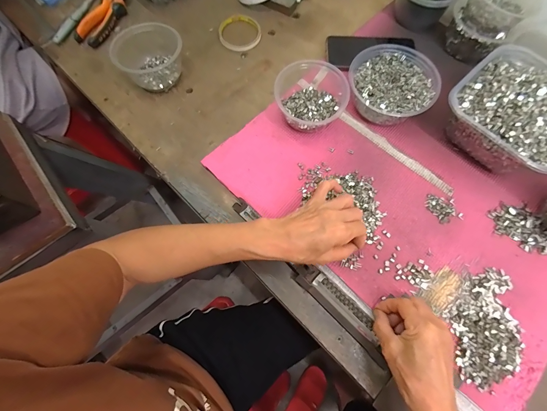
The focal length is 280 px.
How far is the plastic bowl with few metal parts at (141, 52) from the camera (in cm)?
48.8
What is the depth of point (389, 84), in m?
0.428
